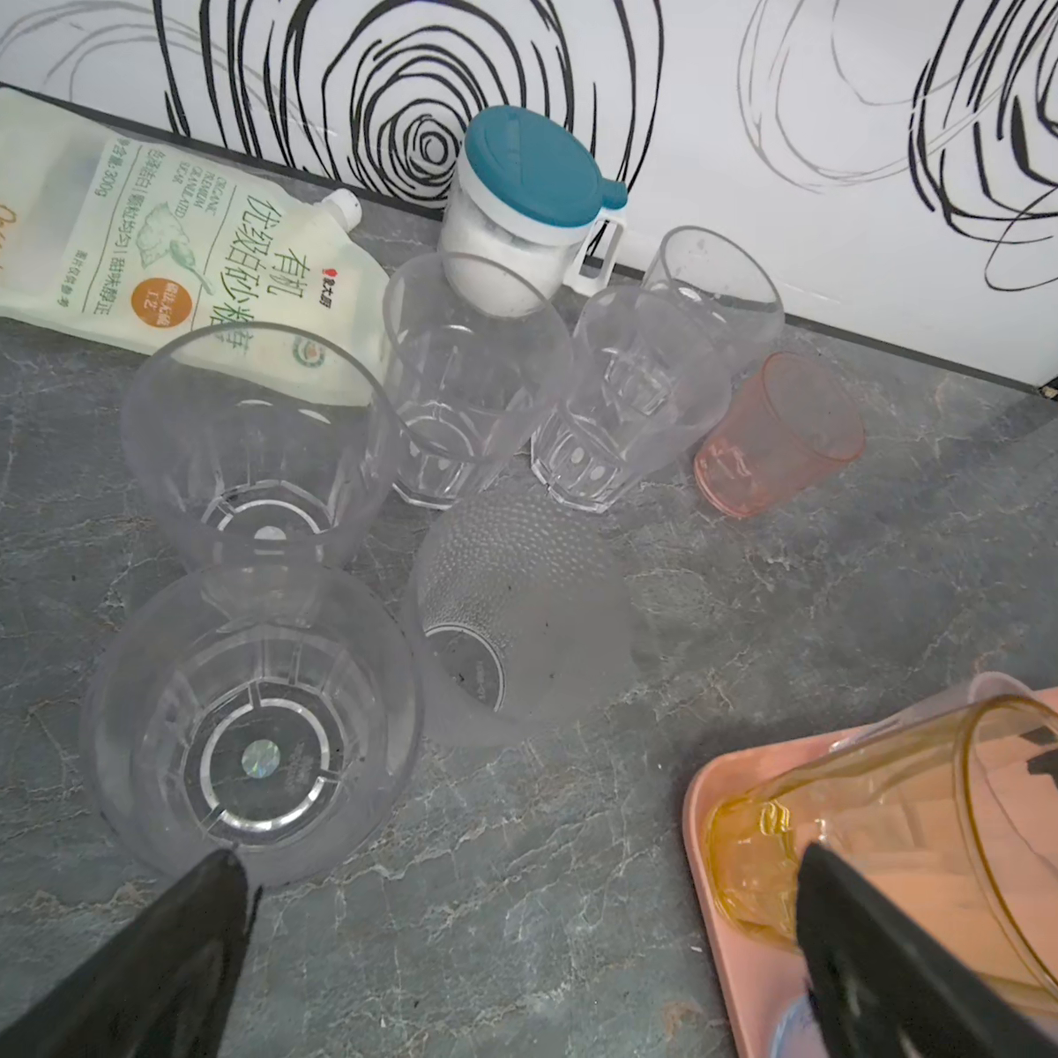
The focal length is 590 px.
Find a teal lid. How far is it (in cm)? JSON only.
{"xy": [532, 163], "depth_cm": 33.3}
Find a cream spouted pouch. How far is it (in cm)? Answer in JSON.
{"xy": [92, 233], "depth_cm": 28.8}
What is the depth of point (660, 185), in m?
0.458
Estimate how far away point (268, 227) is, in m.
0.337
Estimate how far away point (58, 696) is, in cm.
21.6
